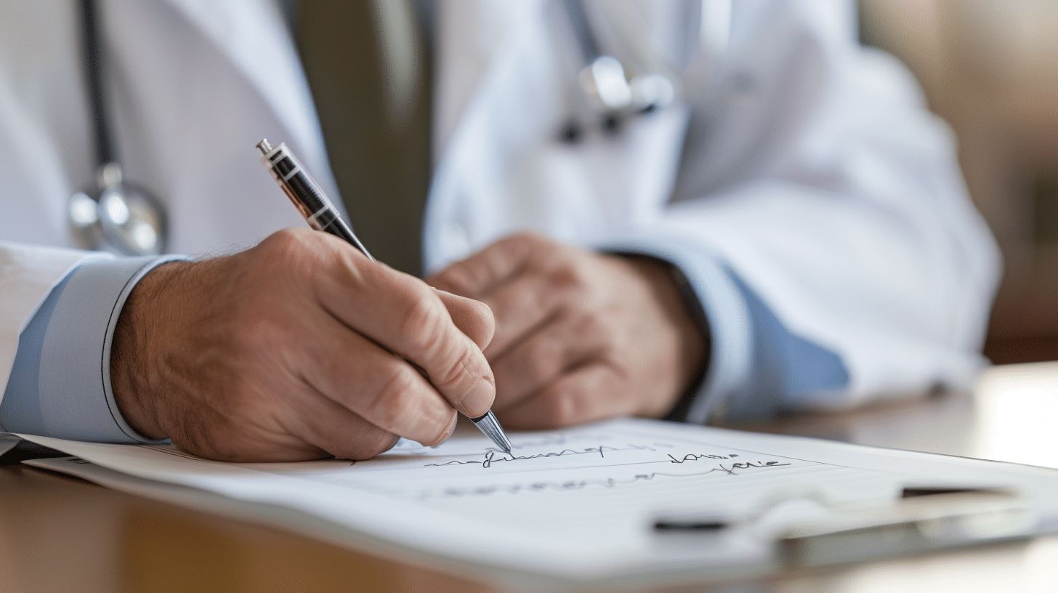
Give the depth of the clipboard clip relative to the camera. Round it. Around 29 centimetres.
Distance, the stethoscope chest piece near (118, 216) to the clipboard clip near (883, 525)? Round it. They're about 36 centimetres apart.
